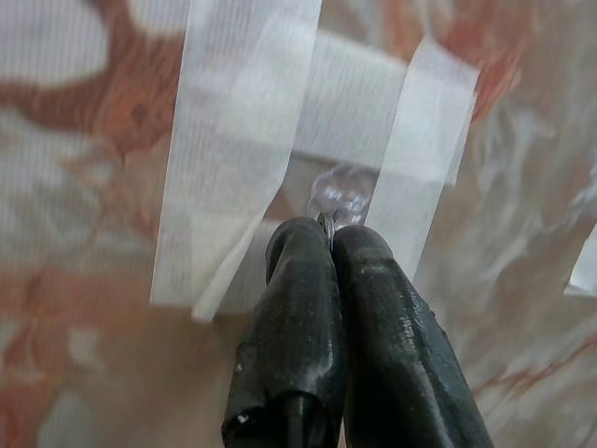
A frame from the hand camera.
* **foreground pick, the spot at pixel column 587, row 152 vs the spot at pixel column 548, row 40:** The spot at pixel column 548, row 40
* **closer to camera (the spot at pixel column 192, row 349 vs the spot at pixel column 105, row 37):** The spot at pixel column 105, row 37
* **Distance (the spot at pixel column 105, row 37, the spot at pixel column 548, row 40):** 16.0 centimetres
